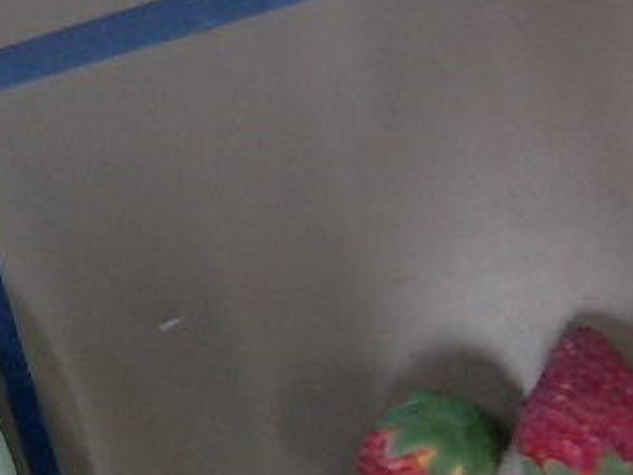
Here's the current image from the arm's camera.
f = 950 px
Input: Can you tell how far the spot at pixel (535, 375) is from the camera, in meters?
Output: 0.22 m
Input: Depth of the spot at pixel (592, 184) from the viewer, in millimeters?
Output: 210 mm
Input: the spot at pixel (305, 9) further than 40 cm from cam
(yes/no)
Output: no
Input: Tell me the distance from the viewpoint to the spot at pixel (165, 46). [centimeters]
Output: 23 cm
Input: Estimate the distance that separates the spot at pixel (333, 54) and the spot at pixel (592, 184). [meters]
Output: 0.06 m
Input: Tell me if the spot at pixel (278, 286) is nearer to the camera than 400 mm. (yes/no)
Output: yes
